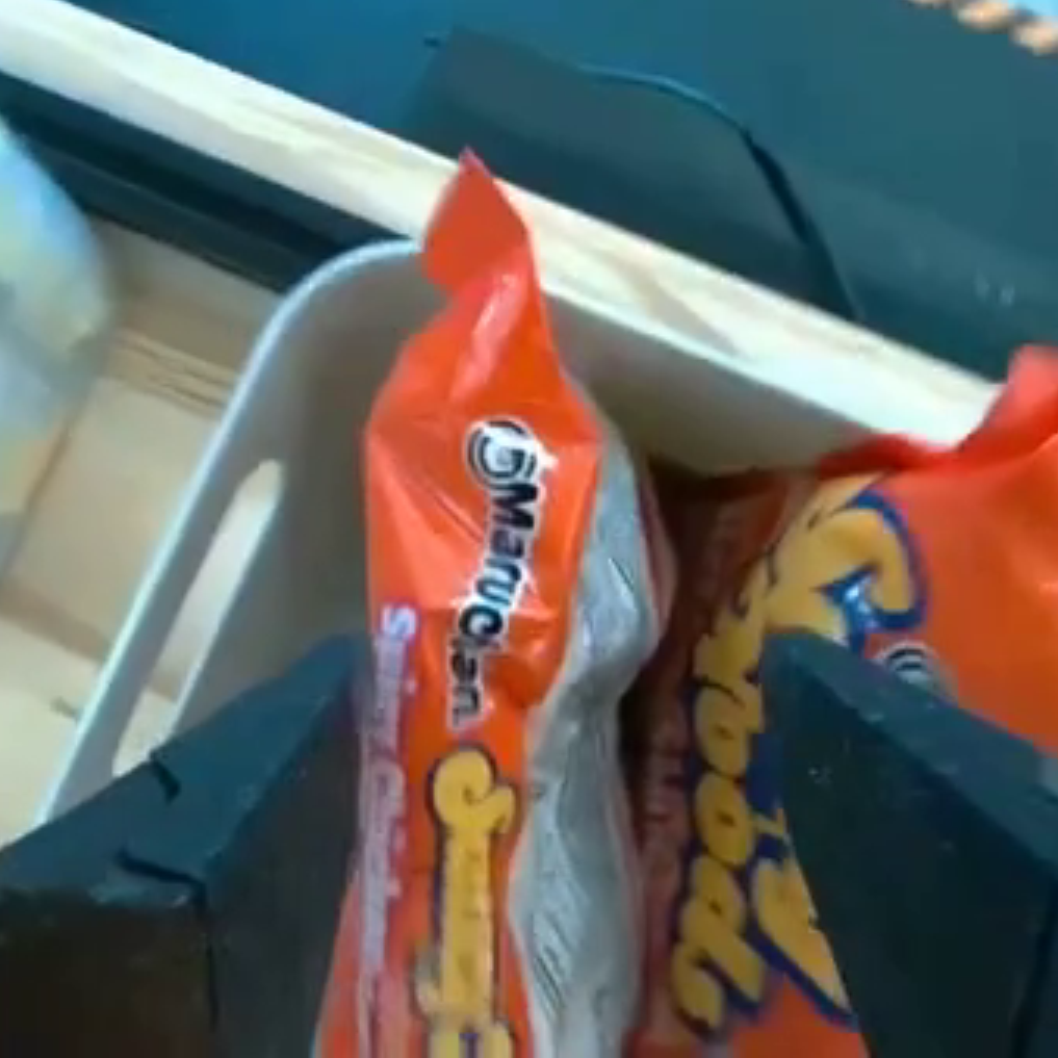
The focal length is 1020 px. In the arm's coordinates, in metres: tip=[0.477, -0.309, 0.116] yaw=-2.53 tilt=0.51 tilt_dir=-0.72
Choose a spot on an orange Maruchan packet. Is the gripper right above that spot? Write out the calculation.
Orange Maruchan packet: pixel (475, 560)
Spot straight below the gripper: (575, 672)
Gap right in the image ~ -0.011 m
Gap up in the image ~ 0.012 m
Image right, in the arm's axes = (cos(yaw), sin(yaw)) = (cos(-2.53), sin(-2.53)) = (-0.819, -0.574)
Image up, in the arm's axes = (-sin(yaw), cos(yaw)) = (0.574, -0.819)
Move = gap right * image right + gap up * image up = -0.011 * (-0.819, -0.574) + 0.012 * (0.574, -0.819) = (0.016, -0.004) m
Target = tip + move = (0.477, -0.309) + (0.016, -0.004) = (0.493, -0.313) m
Length of the move = sqrt(0.016**2 + (-0.004)**2) = 0.016 m
Lined up (within 0.02 m)? 0.016 < 0.02, so yes
